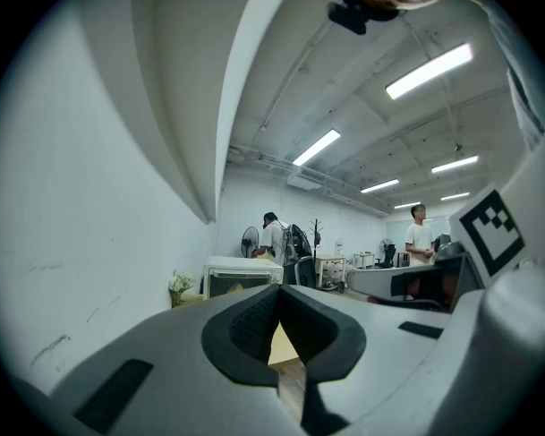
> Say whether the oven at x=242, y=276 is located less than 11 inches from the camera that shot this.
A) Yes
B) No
B)
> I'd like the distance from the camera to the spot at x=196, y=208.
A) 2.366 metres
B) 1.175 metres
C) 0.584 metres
B)
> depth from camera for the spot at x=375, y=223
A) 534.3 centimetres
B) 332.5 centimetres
A)
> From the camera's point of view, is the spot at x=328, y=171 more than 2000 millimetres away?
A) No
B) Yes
B)
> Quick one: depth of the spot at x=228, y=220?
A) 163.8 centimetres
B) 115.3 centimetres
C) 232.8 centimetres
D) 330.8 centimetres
D)
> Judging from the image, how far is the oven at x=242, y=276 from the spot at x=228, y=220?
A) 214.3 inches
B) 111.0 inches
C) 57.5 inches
B)
